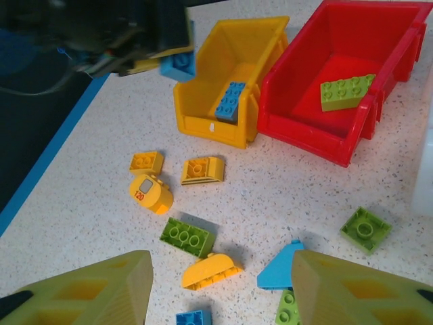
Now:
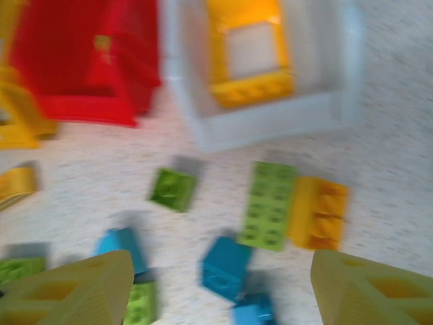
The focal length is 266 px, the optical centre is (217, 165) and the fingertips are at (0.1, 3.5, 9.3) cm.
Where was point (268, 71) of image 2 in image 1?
out of view
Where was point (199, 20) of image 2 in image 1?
out of view
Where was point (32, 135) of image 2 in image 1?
[245, 137]
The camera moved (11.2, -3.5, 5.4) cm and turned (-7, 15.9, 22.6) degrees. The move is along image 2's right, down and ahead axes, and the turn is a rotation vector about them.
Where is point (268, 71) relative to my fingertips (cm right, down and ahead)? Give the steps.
Match in image 1: out of view, so can't triangulate
Depth ≈ 23.8 cm
Right of the camera = (x − centre x) × depth ÷ focal length = (268 − 217) × 23.8 ÷ 266 = 4.6 cm
Down from the camera = (y − centre y) × depth ÷ focal length = (71 − 165) × 23.8 ÷ 266 = -8.4 cm
Offset = (right, down, depth) − fingertips = (4.6, -8.4, 23.8) − (0.1, 3.5, 9.3) = (4.5, -11.9, 14.5) cm
Between the fingers? no
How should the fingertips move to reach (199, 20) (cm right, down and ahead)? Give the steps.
Match in image 1: out of view, so can't triangulate
Depth ≈ 22.9 cm
Right of the camera = (x − centre x) × depth ÷ focal length = (199 − 217) × 22.9 ÷ 266 = -1.5 cm
Down from the camera = (y − centre y) × depth ÷ focal length = (20 − 165) × 22.9 ÷ 266 = -12.5 cm
Offset = (right, down, depth) − fingertips = (-1.5, -12.5, 22.9) − (0.1, 3.5, 9.3) = (-1.6, -16.0, 13.6) cm
Between the fingers? no
